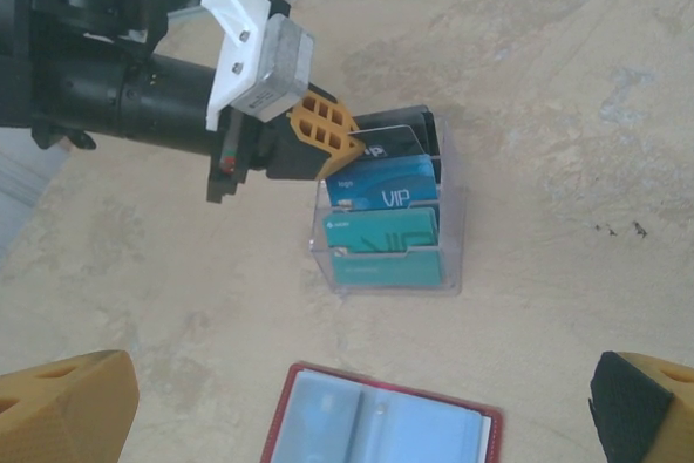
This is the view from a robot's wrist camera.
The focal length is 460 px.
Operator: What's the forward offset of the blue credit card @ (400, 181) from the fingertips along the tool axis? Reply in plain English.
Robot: The gripper's remaining advance to be level with the blue credit card @ (400, 181) is 24.2 cm.
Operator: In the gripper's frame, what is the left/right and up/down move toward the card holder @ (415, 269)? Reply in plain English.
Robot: The sideways and vertical offset from the gripper's axis to the card holder @ (415, 269) is 3.5 cm to the right and 11.8 cm down.
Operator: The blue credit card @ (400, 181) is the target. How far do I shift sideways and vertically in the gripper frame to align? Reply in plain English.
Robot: Aligning the claw with the blue credit card @ (400, 181) in the gripper's own frame takes 2.4 cm to the right and 6.3 cm down.
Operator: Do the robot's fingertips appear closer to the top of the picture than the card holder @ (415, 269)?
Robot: No.
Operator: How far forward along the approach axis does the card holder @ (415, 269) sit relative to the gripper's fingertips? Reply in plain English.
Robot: Along where the gripper points, the separation between its tips and the card holder @ (415, 269) is 21.0 cm.
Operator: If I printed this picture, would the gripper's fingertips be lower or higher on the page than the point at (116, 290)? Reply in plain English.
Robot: In the picture, the gripper's fingertips appear lower than the point at (116, 290).
